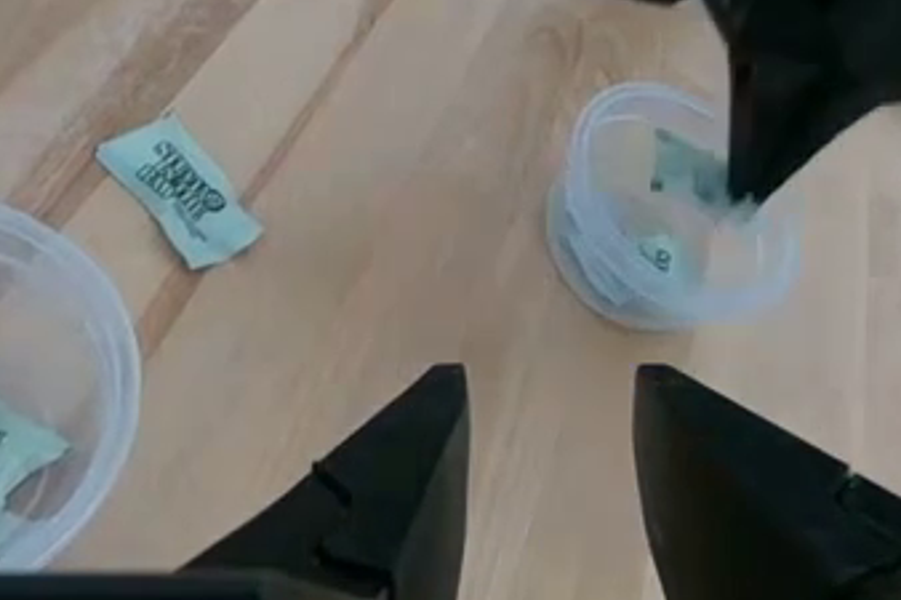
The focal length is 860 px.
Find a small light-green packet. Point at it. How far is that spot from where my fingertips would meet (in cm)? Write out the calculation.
Where the fingertips would meet: pixel (547, 399), depth: about 10.9 cm
Small light-green packet: pixel (153, 161), depth: about 30.8 cm
Forward = object depth - fingertip depth = 30.8 - 10.9 = 19.9 cm
Right of the fingertips: about -12.2 cm
Down from the fingertips: about -5.1 cm
Straight-line distance = sqrt(forward^2 + right^2 + down^2) = sqrt(19.9^2 + (-12.2)^2 + (-5.1)^2) = 23.9 cm
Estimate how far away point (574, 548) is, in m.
0.303
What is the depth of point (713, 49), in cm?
49.8
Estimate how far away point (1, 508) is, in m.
0.230
